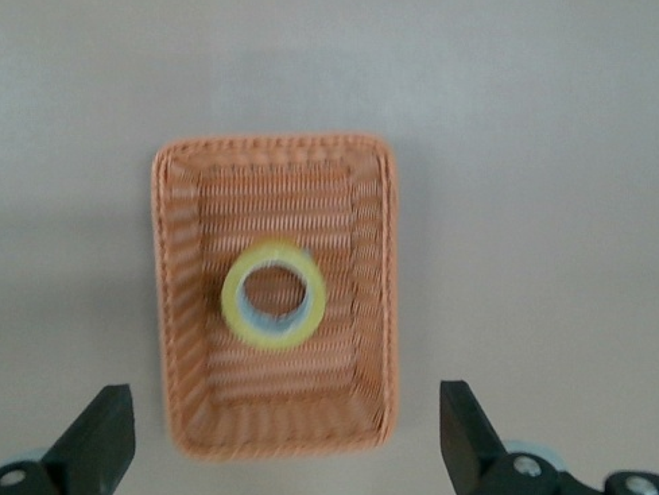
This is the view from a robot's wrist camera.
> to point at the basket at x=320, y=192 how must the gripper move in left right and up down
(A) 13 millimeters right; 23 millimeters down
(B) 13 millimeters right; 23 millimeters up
B
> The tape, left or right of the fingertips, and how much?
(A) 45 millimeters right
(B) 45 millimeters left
B
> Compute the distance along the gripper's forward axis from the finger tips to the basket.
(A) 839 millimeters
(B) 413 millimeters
B
